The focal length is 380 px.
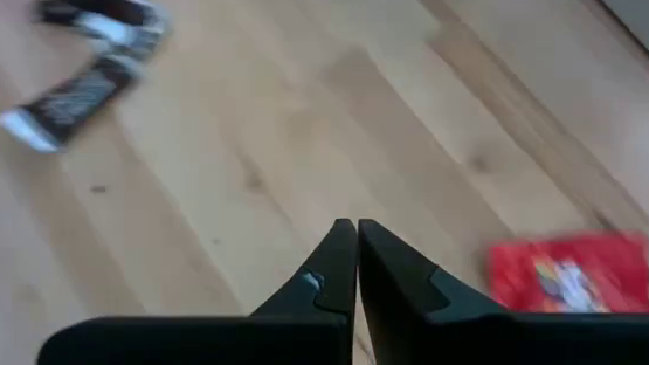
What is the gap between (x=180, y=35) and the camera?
0.222 meters

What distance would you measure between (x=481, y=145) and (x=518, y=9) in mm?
81

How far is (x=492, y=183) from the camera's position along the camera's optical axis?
0.643 ft

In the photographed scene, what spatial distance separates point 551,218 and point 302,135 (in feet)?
0.444

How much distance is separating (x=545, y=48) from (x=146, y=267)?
0.246 meters

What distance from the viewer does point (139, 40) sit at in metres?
0.215

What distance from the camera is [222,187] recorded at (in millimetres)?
208

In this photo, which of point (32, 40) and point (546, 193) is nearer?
point (546, 193)

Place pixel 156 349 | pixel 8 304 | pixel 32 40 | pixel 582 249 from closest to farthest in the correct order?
pixel 156 349 < pixel 582 249 < pixel 8 304 < pixel 32 40

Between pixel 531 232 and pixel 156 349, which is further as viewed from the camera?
pixel 531 232

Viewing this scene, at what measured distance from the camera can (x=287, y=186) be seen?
0.205m

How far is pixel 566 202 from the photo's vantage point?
0.192 m

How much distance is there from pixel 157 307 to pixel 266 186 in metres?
0.085

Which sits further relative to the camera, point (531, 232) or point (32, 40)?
point (32, 40)

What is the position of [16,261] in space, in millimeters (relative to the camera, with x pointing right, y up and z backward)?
(-171, -44, -212)

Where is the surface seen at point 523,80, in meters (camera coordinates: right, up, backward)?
(0.107, 0.055, -0.202)

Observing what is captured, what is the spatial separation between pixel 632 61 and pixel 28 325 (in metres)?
0.353

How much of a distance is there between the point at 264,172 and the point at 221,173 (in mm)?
24

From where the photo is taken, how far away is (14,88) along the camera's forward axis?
0.227 metres

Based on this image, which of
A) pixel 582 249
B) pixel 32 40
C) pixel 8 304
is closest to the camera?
pixel 582 249

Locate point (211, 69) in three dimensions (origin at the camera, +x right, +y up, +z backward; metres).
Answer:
(-0.065, 0.065, -0.218)

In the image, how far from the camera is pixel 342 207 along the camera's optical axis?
0.201 m

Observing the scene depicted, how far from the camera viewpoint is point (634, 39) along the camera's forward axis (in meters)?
0.199
